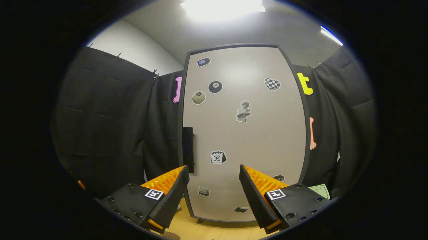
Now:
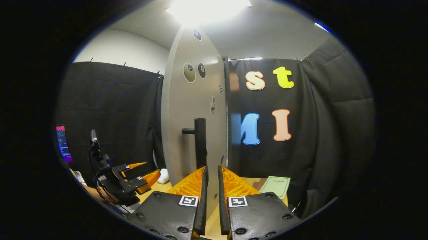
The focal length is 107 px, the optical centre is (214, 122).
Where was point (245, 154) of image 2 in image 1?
hidden
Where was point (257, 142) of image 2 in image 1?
hidden
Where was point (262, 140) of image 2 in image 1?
hidden
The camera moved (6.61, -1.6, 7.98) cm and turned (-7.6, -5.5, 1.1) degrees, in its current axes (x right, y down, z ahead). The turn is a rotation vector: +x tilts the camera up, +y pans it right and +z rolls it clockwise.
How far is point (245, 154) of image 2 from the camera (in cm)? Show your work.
Same point in image 1: hidden, so can't triangulate
Estimated depth ~ 90.4 cm
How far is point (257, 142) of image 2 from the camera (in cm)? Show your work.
Same point in image 1: hidden, so can't triangulate
Estimated depth ~ 87.7 cm
